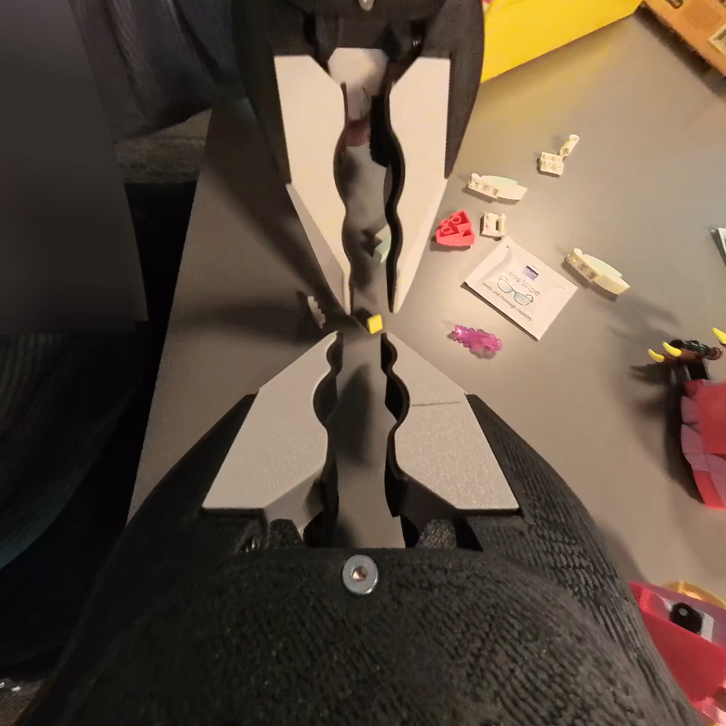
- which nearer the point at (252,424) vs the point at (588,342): The point at (252,424).
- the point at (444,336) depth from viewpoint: 0.17 m.
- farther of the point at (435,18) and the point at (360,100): The point at (360,100).
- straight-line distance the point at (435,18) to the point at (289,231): 0.12 m.
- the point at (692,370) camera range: 0.17 m.
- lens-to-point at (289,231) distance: 0.19 m.
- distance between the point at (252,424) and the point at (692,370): 0.23 m.
